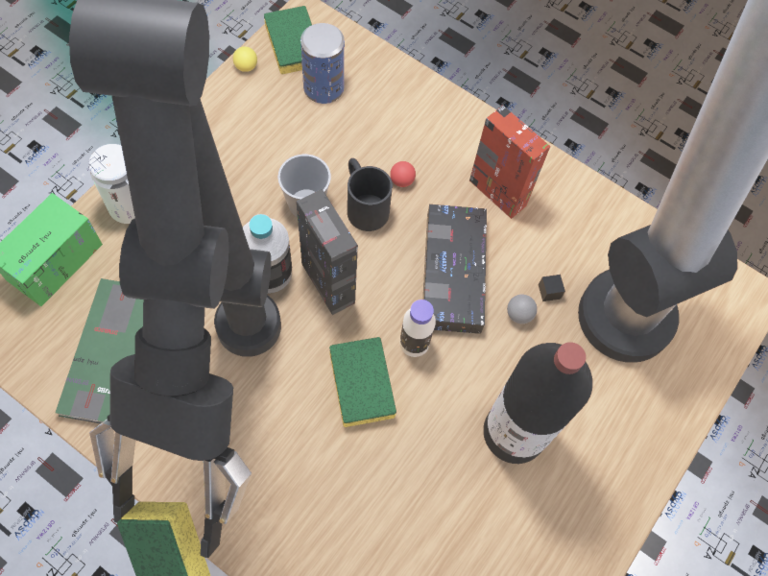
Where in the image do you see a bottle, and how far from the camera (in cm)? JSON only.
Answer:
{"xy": [538, 401], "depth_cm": 92.6}

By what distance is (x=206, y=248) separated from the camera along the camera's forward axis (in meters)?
0.694

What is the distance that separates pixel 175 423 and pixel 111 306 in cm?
48.8

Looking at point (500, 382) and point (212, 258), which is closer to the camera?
point (212, 258)

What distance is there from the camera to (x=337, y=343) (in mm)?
1203

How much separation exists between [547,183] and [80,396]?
761mm

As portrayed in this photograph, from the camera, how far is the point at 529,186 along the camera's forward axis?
1236mm

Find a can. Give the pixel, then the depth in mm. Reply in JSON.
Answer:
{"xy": [323, 62], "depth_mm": 1274}

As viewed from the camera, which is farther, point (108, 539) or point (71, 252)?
point (108, 539)

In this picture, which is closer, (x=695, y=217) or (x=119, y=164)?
(x=695, y=217)

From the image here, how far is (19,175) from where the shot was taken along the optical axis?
2279 millimetres

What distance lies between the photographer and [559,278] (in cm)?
123.1

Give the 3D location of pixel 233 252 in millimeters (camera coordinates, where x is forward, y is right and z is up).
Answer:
(911, -162, 38)

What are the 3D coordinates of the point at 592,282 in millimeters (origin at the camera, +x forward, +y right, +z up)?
(1224, 303, 8)

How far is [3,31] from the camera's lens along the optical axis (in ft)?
8.121

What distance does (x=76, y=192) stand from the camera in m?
2.266

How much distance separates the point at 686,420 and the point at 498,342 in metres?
0.282

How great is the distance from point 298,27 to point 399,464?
0.739 metres

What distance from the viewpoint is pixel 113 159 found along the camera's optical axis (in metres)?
1.163
